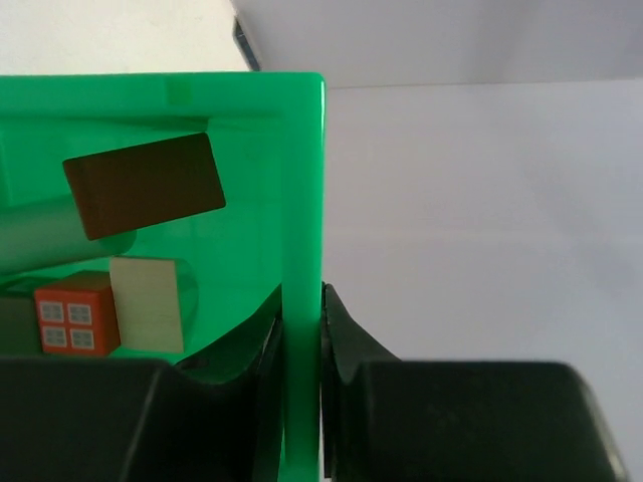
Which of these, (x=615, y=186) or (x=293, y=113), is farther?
(x=615, y=186)

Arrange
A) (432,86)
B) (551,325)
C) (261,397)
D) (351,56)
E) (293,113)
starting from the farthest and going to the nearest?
1. (432,86)
2. (351,56)
3. (551,325)
4. (293,113)
5. (261,397)

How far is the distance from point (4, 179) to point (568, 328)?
61.3 centimetres

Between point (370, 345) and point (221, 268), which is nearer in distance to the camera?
point (370, 345)

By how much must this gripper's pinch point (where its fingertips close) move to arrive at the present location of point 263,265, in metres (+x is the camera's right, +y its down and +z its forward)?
(-0.021, -0.008, 0.037)

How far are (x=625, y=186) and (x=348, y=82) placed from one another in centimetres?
44.3

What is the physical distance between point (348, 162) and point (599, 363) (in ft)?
1.480

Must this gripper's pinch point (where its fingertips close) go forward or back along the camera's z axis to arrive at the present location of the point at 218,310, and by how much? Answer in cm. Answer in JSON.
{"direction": "forward", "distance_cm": 4.3}

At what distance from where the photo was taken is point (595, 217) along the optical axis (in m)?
0.553

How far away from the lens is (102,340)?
17.9cm

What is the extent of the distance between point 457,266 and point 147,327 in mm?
476

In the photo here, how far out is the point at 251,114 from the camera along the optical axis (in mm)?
99

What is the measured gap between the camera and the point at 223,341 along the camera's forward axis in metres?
0.089

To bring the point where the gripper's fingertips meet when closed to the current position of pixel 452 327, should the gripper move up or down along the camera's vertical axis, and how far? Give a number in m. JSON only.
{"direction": "down", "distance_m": 0.098}

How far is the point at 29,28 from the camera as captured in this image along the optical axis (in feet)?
0.729

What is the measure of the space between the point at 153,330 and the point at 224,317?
0.114 feet

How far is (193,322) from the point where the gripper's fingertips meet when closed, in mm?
74

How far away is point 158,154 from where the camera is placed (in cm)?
13.9

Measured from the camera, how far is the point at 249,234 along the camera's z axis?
18.5 cm

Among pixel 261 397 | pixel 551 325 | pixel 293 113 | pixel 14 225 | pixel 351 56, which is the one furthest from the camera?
pixel 351 56

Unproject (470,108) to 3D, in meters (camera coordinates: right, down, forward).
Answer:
(0.235, -0.218, 0.617)

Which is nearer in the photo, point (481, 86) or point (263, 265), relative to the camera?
point (263, 265)

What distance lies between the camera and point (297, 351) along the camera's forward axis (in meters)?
0.106

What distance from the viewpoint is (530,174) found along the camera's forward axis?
581 millimetres

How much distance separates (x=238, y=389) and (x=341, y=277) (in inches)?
21.53

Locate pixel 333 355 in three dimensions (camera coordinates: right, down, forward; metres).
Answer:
(0.002, 0.022, 0.081)

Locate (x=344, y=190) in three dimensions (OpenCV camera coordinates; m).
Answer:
(0.035, -0.089, 0.621)
